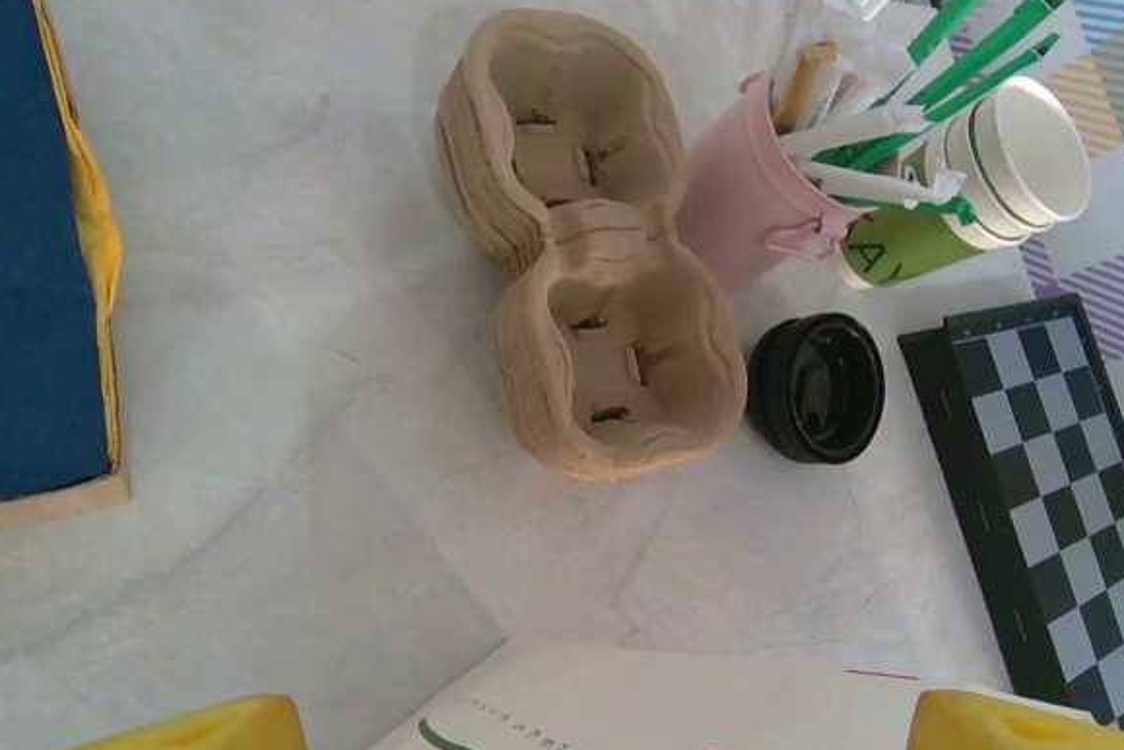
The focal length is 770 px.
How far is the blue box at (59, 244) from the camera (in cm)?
29.2
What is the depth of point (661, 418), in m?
0.380
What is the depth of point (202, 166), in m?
0.349
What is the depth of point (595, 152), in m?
0.392
